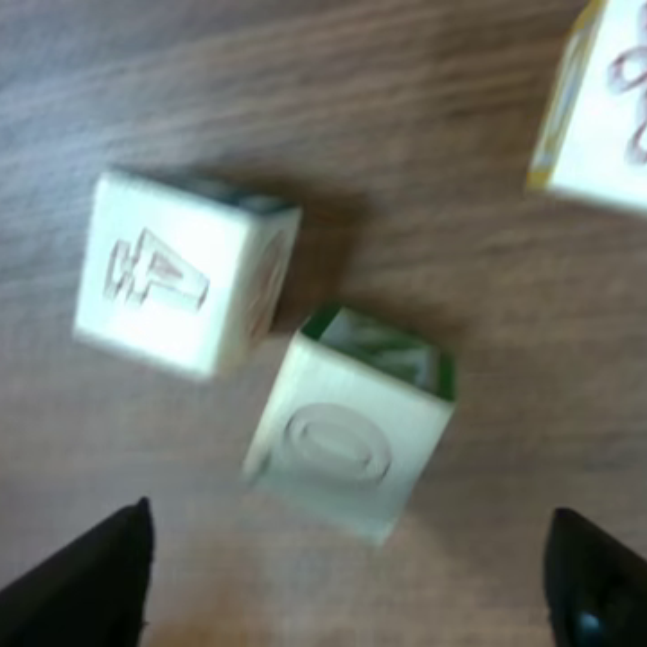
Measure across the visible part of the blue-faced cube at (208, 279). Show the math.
Actual size ≈ 3.6 cm
Edges: (86, 246), (275, 298)
Size in the image = √((275 - 86)² + (298 - 246)²) = 196 px
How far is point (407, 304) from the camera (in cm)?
12.5
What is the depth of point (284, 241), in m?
0.12
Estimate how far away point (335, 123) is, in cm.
11.8
